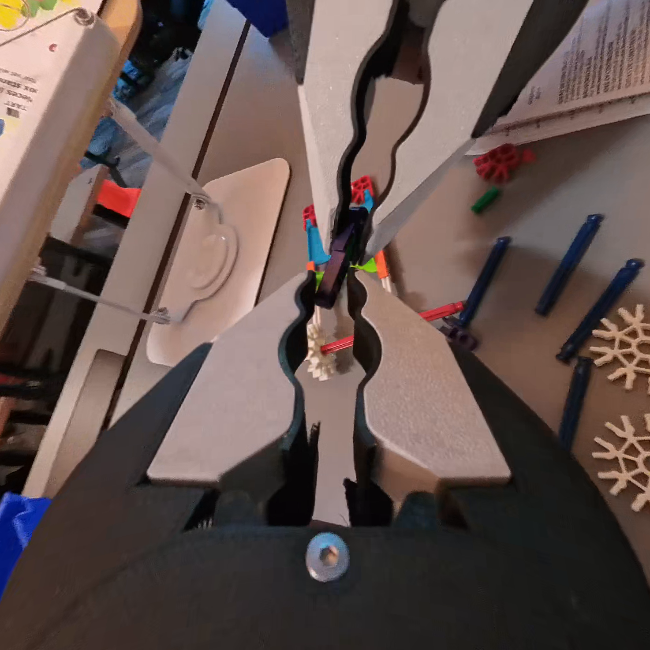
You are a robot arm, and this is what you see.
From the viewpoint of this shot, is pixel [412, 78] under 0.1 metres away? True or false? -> false
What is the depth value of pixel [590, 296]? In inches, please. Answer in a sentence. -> The camera is separated from pixel [590, 296] by 7 inches.
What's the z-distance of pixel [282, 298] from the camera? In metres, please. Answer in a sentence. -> Along the camera's viewing axis, pixel [282, 298] is 0.11 metres out.
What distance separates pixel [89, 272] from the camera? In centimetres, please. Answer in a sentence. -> In camera coordinates, pixel [89, 272] has a depth of 130 centimetres.
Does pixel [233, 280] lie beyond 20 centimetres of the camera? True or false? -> true
